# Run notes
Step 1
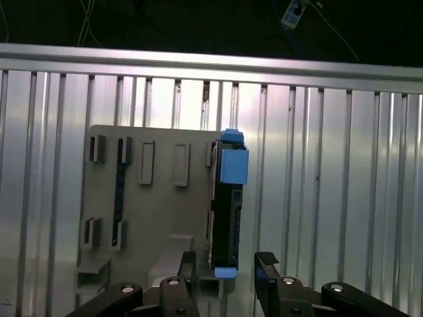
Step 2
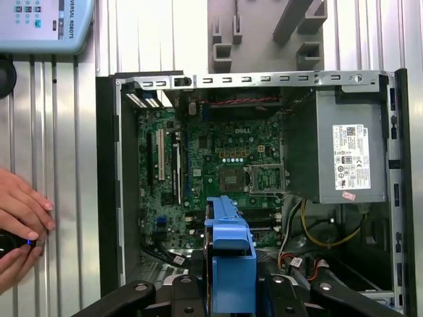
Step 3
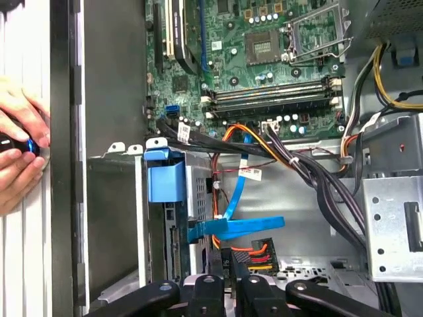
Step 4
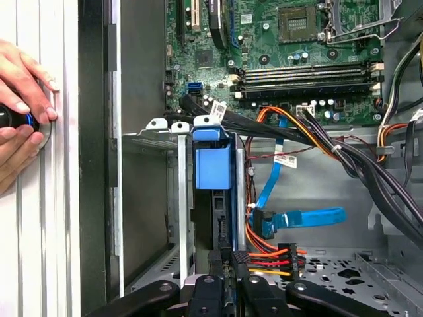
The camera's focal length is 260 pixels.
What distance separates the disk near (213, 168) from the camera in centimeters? 16.9
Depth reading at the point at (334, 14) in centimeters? 28.7
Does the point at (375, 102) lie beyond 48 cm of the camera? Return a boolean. false
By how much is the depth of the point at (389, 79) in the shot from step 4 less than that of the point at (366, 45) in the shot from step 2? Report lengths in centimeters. 19.2
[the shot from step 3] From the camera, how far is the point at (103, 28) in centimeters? 25.8
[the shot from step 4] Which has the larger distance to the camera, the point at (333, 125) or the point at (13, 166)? point at (13, 166)
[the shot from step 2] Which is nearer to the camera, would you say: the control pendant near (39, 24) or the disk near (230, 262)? disk
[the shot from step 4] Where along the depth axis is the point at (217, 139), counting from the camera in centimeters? 16.9
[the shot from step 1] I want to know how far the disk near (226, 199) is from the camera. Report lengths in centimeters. 20.5
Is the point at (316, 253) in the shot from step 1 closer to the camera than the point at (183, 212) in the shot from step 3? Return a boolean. false
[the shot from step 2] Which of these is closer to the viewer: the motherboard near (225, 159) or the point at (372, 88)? point at (372, 88)
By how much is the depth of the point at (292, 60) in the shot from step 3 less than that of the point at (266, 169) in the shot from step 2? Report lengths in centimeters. 14.0
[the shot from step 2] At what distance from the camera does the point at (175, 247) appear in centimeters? 44.7
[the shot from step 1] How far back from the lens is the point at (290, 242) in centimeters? 36.1
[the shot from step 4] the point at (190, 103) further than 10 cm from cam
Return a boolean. true
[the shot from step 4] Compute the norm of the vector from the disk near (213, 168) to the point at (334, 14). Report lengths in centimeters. 24.6
